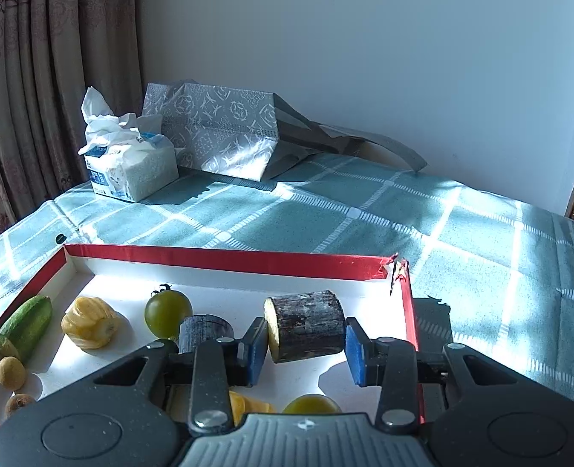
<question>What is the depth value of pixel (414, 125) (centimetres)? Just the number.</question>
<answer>55.0</answer>
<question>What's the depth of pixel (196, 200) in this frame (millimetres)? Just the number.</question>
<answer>402</answer>
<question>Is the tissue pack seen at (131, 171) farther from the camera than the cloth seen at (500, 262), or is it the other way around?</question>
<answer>tissue pack</answer>
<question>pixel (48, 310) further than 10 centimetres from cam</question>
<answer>Yes.</answer>
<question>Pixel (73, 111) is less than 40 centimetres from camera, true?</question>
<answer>No.</answer>
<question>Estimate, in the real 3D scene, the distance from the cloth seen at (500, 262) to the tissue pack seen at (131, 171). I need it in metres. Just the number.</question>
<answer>0.448</answer>
